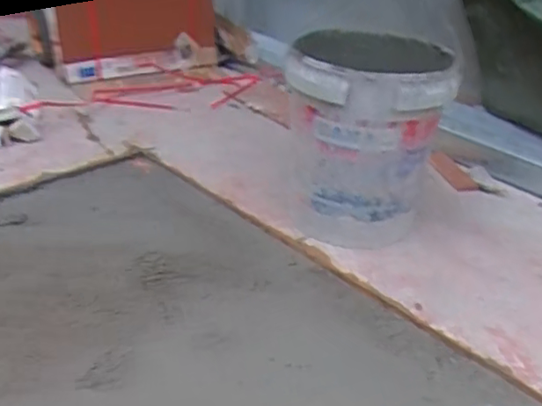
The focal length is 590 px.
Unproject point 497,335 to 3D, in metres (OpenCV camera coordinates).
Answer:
(0.371, 0.217, 0.960)

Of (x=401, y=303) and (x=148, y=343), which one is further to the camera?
(x=401, y=303)

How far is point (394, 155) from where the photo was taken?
1094 mm

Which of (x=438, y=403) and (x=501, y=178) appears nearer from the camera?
(x=438, y=403)

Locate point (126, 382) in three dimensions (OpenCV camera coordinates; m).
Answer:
(-0.206, 0.256, 0.842)

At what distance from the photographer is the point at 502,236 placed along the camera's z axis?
4.112 ft

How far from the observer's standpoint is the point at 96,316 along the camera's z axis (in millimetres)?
972

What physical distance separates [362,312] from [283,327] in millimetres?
146

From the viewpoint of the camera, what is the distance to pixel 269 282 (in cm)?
106.2

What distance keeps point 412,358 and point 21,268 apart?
716mm

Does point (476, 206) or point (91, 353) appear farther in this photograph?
point (476, 206)

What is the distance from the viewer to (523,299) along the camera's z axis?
1.043 meters

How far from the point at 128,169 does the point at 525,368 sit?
989 mm

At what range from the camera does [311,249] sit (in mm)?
1163

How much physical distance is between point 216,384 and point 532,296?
600 millimetres

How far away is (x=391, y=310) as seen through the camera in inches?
39.62

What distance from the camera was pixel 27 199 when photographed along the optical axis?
135.3cm

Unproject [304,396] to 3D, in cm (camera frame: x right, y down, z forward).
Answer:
(4.8, 27.2, 82.6)

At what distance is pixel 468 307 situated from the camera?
1012 mm

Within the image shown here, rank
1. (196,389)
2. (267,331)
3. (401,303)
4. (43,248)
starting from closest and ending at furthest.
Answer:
(196,389), (267,331), (401,303), (43,248)

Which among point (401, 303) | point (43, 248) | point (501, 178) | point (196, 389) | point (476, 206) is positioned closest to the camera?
point (196, 389)

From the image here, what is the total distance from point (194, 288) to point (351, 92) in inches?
17.28

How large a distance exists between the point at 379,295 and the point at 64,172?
861 millimetres
